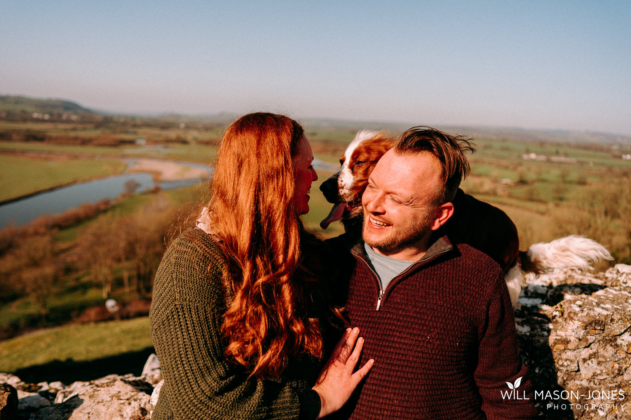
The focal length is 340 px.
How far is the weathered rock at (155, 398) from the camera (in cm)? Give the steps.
Edge pixels: (163, 379), (150, 417)
Actual size ≈ 31.5 cm
Size in the image = √((163 − 150)² + (417 − 379)²) = 40 px
Distance = focal length × actual size ÷ size in the image = 340 × 31.5 ÷ 40 = 267.8 cm
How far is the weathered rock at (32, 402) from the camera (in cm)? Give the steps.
Edge pixels: (18, 402), (50, 402)
Actual size ≈ 27.7 cm
Size in the image = 50 − 18 = 32 px
Distance = focal length × actual size ÷ size in the image = 340 × 27.7 ÷ 32 = 294.3 cm
